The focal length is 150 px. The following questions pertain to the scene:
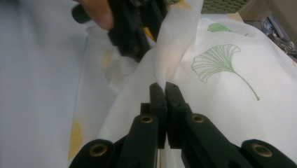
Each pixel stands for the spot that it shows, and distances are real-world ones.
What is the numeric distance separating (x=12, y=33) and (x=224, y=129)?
0.321 m

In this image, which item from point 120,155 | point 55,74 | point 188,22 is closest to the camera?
point 120,155

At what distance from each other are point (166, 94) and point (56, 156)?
0.167 meters

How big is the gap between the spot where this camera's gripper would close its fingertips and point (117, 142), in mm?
56

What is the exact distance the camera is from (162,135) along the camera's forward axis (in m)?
0.078

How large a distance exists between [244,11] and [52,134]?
171.2 cm

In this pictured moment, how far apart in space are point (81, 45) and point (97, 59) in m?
0.033

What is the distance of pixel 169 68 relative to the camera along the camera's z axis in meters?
0.144

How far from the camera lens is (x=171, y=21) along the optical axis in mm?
142

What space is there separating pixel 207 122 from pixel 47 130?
0.640 feet

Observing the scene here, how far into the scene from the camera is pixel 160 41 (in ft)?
0.424

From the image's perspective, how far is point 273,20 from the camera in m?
1.415

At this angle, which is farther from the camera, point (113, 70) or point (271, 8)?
point (271, 8)

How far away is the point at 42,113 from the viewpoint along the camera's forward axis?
191 mm

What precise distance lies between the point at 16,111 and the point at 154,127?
200 mm

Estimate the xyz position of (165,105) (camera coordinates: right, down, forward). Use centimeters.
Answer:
(0.9, 1.1, 8.1)

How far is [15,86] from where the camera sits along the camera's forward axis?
0.628 feet

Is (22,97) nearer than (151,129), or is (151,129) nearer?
(151,129)

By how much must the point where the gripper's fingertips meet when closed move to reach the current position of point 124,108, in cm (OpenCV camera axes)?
(-3.5, 2.1, 5.8)

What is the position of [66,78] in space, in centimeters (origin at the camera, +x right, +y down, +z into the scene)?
(-11.6, -0.7, 21.5)

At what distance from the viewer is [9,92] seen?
0.613ft

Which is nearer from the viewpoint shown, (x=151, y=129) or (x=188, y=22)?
(x=151, y=129)

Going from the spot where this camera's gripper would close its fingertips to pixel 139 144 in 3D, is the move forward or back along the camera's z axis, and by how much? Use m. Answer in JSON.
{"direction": "back", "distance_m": 0.056}

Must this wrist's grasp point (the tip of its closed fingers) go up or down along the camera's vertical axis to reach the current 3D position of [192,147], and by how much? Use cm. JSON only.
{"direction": "down", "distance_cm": 2.0}

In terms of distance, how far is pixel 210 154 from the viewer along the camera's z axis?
51mm

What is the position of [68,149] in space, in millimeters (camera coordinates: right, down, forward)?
(-98, 81, 186)

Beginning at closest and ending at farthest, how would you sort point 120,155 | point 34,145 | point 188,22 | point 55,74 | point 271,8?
point 120,155, point 188,22, point 34,145, point 55,74, point 271,8
